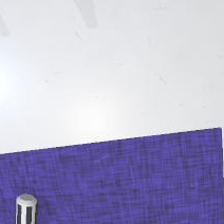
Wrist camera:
is the screwdriver at column 25, row 221 further away than 13 centimetres from cam
Yes or no?
yes
is the surface at column 66, row 110 further away than 10 centimetres from cam
Yes or no?
yes
is the surface at column 70, row 115 further away than 15 centimetres from cam
Yes or no?
yes
is the surface at column 177, row 159 further away than 31 centimetres from cam
Yes or no?
no
is the surface at column 163, row 194 further away than 17 centimetres from cam
Yes or no?
yes
